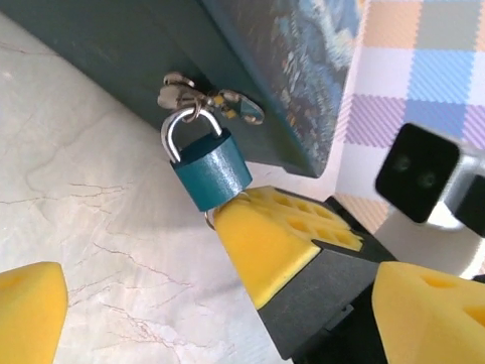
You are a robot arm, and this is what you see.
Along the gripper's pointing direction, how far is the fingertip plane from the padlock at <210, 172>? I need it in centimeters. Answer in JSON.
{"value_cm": 5.3}
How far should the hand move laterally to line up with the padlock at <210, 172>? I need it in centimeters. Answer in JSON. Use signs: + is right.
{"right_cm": -0.3}
